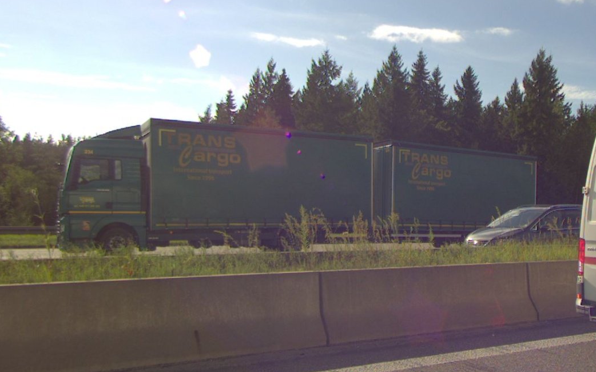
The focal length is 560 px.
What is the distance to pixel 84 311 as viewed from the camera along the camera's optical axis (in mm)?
5663

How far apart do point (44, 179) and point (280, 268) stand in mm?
70987

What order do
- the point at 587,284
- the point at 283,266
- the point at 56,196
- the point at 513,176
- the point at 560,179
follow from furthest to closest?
the point at 56,196 → the point at 513,176 → the point at 283,266 → the point at 560,179 → the point at 587,284

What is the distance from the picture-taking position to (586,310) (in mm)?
5424

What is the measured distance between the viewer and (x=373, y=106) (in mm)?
74529

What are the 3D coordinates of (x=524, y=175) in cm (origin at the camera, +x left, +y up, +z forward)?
(-999, 47, 2396)

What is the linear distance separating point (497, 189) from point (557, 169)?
18104mm

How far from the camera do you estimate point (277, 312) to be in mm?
6460

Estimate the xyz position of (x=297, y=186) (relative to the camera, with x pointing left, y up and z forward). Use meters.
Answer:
(-0.03, 0.00, 19.24)

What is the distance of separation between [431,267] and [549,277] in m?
1.76

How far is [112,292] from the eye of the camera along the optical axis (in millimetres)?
5816

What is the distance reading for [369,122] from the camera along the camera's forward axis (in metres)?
74.8

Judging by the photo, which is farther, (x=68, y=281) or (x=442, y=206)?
(x=442, y=206)

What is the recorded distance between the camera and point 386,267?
7169 mm

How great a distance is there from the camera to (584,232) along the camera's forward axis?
5.57m

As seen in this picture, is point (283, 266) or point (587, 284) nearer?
point (587, 284)

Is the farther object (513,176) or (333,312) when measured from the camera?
(513,176)

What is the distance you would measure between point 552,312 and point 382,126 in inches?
2745

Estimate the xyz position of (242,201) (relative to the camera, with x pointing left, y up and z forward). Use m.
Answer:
(1.75, -0.49, 18.40)

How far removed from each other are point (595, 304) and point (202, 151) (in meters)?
14.1

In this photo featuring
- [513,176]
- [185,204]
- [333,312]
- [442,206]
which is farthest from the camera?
[513,176]

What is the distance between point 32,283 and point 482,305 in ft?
18.2

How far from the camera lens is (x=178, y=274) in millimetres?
6617
